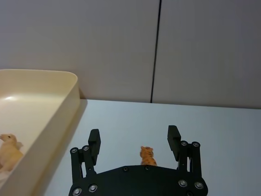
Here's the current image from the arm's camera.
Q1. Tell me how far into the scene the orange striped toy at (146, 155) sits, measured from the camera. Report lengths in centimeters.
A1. 24.6 cm

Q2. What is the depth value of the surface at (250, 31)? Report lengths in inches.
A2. 13.2 in

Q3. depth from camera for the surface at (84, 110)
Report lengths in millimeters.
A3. 405 mm

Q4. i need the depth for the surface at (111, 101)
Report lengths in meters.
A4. 0.441 m

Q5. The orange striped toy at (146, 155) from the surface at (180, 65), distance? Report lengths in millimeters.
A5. 240 mm

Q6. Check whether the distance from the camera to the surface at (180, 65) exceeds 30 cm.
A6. yes

